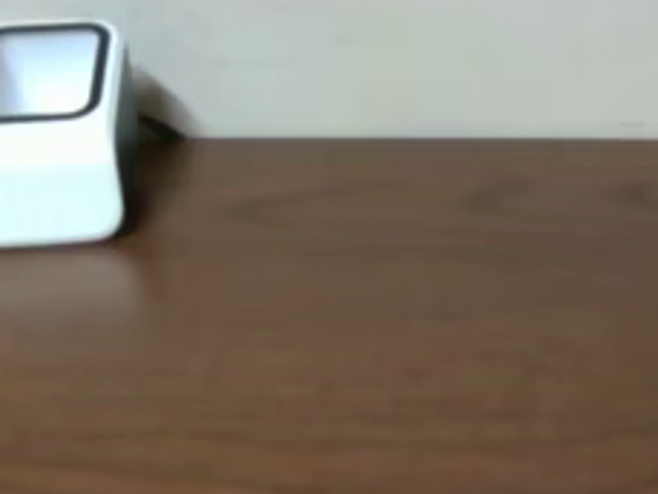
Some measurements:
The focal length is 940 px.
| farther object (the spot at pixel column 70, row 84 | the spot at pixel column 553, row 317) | the spot at pixel column 70, row 84 |
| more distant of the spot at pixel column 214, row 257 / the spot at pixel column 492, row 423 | the spot at pixel column 214, row 257 |
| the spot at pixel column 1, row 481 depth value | 14.2 inches |
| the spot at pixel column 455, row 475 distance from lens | 13.3 inches |
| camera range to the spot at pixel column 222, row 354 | 16.4 inches |
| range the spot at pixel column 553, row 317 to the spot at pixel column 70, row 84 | 11.2 inches |
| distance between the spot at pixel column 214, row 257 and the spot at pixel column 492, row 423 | 7.5 inches |
